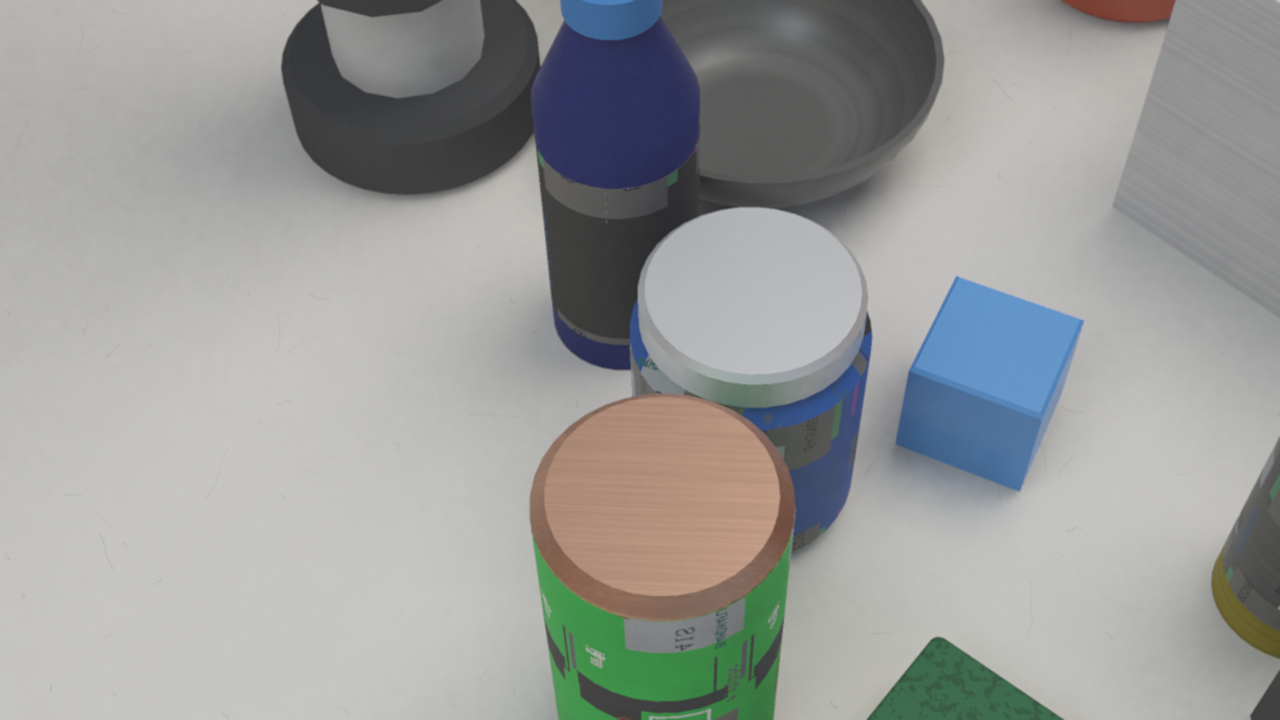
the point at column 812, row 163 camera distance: 62.7 centimetres.
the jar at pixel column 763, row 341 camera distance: 45.5 centimetres.
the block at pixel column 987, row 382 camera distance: 51.2 centimetres.
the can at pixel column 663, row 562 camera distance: 38.6 centimetres.
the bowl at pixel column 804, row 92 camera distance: 65.2 centimetres.
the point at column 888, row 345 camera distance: 57.8 centimetres.
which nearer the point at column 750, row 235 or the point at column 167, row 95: The point at column 750, row 235.
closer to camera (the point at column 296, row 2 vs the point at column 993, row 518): The point at column 993, row 518.
